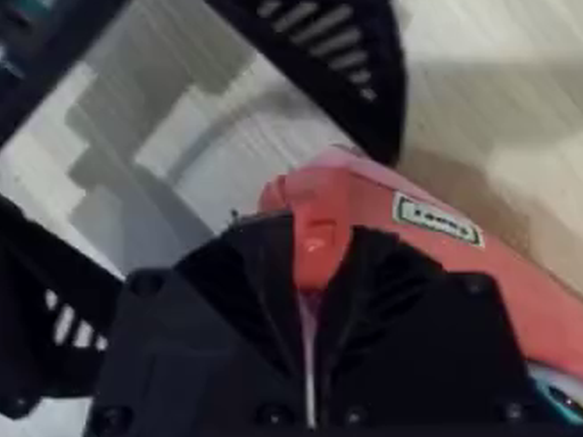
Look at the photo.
<question>Which is closer to the camera if you compare the spot at pixel (507, 428) and the spot at pixel (230, 411)?</question>
<answer>Pretty sure it's the spot at pixel (507, 428).</answer>
<question>The spot at pixel (332, 22) farther than the spot at pixel (366, 318) by?</question>
<answer>by 1.2 inches</answer>
<question>In this picture, how far from the camera is the spot at pixel (457, 79)?</question>
<answer>The depth is 11.2 inches.</answer>
<question>Quick one: depth of the spot at pixel (275, 47)?</question>
<answer>Around 7.7 inches.</answer>
